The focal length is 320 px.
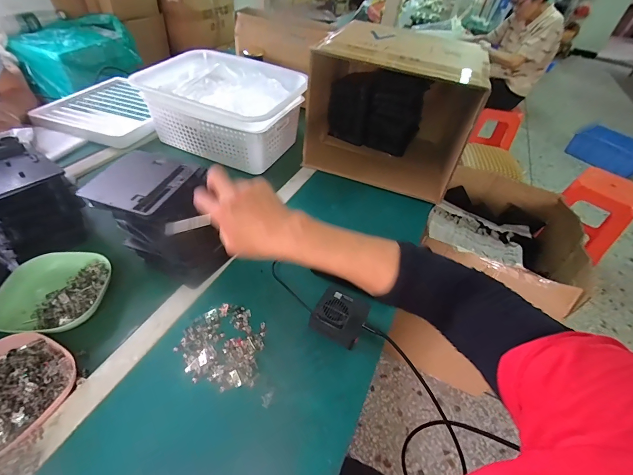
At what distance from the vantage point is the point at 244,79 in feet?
2.69

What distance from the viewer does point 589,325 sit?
56.42 inches

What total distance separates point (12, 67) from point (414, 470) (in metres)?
2.49

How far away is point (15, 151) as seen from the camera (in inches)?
20.32

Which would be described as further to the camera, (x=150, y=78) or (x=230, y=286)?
(x=150, y=78)

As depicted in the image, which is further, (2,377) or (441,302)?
(2,377)

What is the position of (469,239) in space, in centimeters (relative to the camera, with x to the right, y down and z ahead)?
(57.0, 0.7, 117.6)

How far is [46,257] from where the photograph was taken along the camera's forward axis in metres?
0.51

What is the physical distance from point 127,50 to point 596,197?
254.9 cm

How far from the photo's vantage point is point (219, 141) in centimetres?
75.1

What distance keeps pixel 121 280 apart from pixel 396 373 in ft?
3.32

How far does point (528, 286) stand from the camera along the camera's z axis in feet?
2.68

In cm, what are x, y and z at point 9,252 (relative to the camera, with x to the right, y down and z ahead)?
(-50.8, 2.5, 52.2)

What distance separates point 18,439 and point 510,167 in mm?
1903

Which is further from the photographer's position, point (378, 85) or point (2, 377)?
point (378, 85)

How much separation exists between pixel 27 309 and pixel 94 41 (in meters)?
1.80

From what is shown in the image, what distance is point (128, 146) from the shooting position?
0.79 m

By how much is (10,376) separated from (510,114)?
8.544 ft

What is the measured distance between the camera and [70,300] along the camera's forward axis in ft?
1.57

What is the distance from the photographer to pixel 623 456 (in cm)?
15.8

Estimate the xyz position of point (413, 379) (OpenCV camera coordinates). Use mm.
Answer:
(364, 537, 1188)

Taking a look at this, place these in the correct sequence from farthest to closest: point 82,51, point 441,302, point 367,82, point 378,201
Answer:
point 82,51 → point 367,82 → point 378,201 → point 441,302

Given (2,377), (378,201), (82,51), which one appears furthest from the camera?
(82,51)
